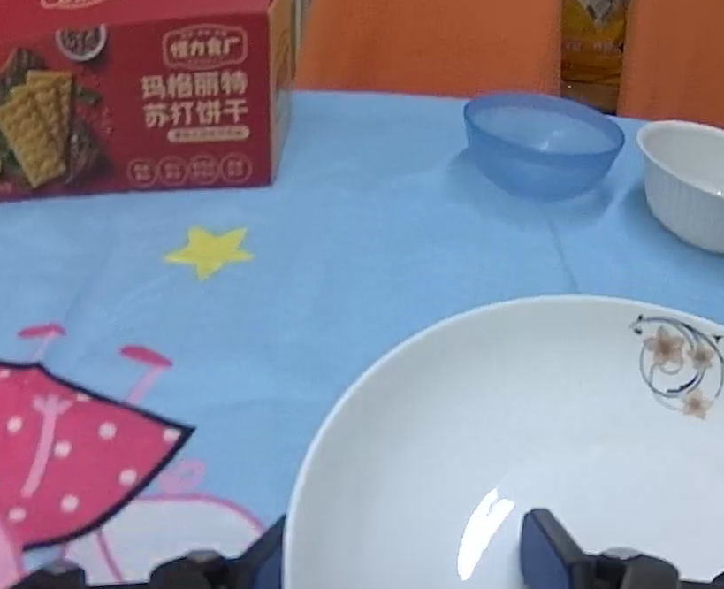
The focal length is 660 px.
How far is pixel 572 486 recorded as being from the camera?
0.558ft

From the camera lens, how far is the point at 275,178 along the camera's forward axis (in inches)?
16.07

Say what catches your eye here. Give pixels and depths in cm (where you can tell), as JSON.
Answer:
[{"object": "red cracker box", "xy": [110, 106], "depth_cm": 36.0}, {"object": "white bowl", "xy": [719, 193]}, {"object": "blue bowl", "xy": [542, 141]}, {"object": "large white plate", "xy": [639, 486], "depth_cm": 17.0}]

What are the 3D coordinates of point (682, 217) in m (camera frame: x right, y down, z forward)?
(0.181, -0.048, 0.345)

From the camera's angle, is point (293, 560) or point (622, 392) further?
point (622, 392)

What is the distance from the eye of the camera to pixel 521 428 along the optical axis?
0.589 ft

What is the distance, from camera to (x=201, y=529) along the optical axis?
0.21 meters

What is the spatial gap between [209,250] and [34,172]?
148mm

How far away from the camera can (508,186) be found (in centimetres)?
38.3

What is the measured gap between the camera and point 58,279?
1.061 feet

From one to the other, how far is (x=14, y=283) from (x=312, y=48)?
0.68 m

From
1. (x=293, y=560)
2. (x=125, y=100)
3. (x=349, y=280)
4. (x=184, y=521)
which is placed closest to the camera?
(x=293, y=560)

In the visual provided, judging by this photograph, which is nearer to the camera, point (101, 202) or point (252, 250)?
point (252, 250)

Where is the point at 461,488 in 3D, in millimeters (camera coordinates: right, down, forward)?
(25, 50, 164)

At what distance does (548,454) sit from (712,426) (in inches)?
2.14

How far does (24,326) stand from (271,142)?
177 millimetres

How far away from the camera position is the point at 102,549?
19.8cm

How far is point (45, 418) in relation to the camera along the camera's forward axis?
239mm
